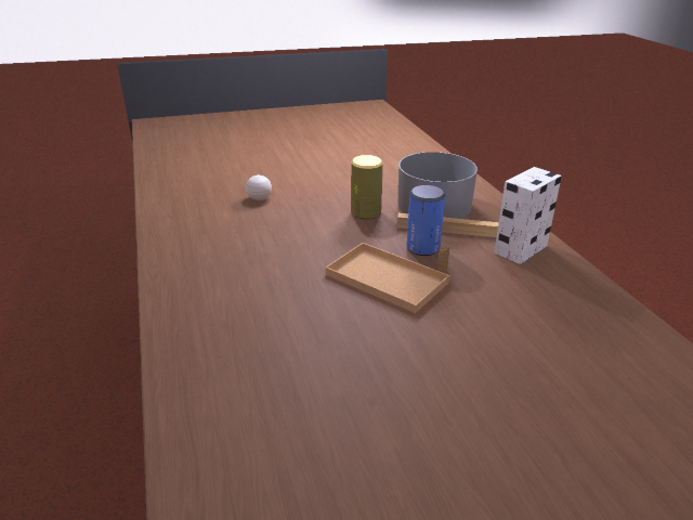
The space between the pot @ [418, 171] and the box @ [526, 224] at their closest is 12.8cm.
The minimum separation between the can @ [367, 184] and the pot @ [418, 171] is 4.2cm.
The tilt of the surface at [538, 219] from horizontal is 90°.
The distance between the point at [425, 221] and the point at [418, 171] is 29.8cm.
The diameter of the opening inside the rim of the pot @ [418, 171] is 16.5cm.
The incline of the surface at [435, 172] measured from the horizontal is 88°.
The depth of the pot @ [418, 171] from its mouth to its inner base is 9.3cm.
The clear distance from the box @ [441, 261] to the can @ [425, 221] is 4.7cm.
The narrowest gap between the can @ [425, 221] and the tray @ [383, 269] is 4.4cm.
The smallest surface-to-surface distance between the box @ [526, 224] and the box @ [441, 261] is 11.8cm.
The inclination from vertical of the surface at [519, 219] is 0°.
